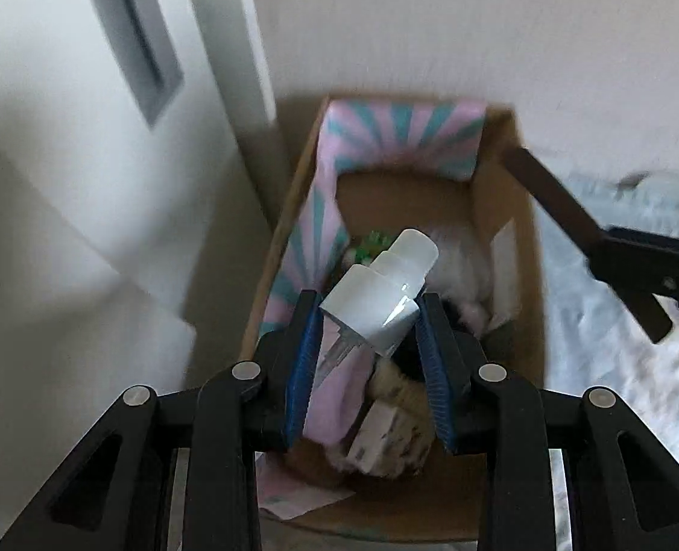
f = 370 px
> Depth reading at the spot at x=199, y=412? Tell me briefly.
It's about 2.8 in away.
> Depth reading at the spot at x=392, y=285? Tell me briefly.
It's about 4.5 in away.
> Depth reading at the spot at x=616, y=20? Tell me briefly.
It's about 7.2 in away.
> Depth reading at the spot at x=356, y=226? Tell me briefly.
It's about 14.8 in away.
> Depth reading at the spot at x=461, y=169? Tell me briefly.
It's about 14.4 in away.
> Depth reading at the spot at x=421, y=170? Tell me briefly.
It's about 14.9 in away.
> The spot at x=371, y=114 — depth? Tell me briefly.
The depth is 12.4 in.
